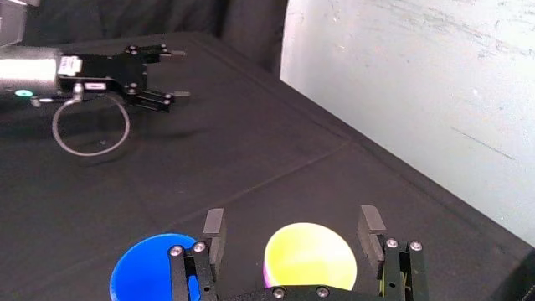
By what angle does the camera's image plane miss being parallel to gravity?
37°
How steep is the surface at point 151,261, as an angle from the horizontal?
83°
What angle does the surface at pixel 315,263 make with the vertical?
33°
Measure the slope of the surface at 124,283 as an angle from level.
76°
